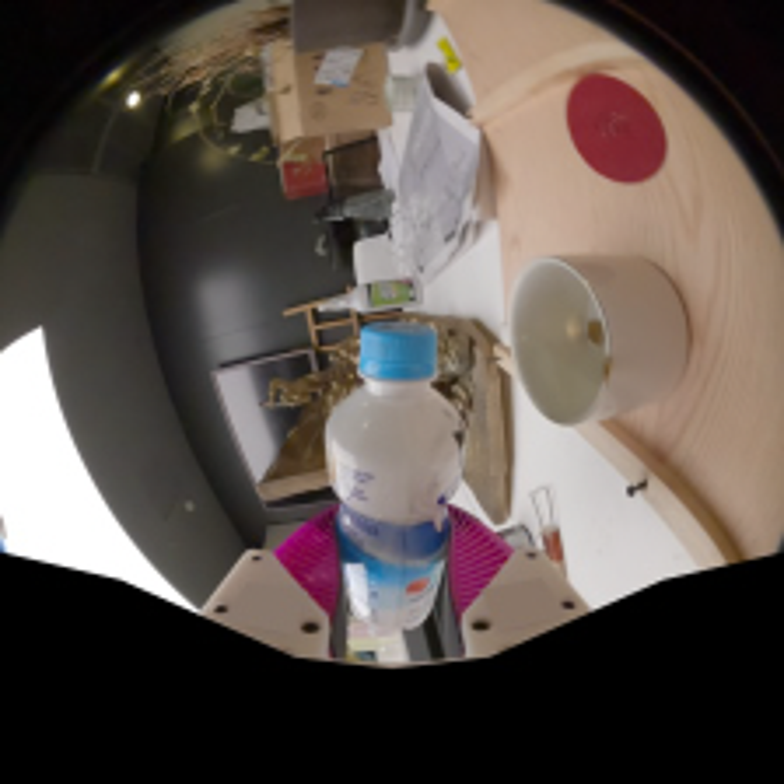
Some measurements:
To reach where the white cup at (593, 337) sits, must the light blue cap at (390, 348) move closer to the camera or farther from the camera? Farther
Horizontal direction for moving the white cup at (593, 337) to the light blue cap at (390, 348)? (left/right) Left
Compared with 50 mm, is the light blue cap at (390, 348) narrower? Yep
